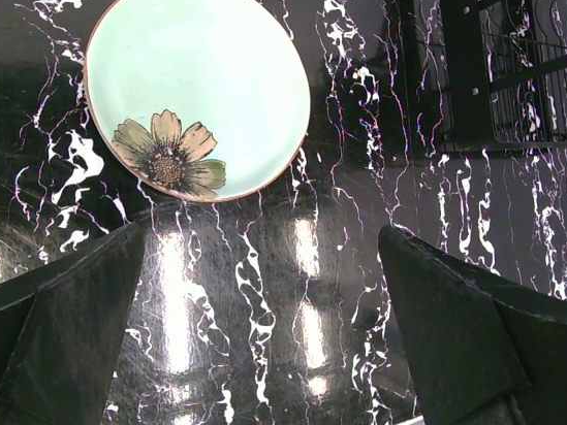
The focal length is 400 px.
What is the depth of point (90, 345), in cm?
10.2
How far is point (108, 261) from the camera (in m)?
0.11
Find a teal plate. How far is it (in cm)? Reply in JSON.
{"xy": [197, 87], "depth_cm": 35.7}
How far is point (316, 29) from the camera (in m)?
0.43
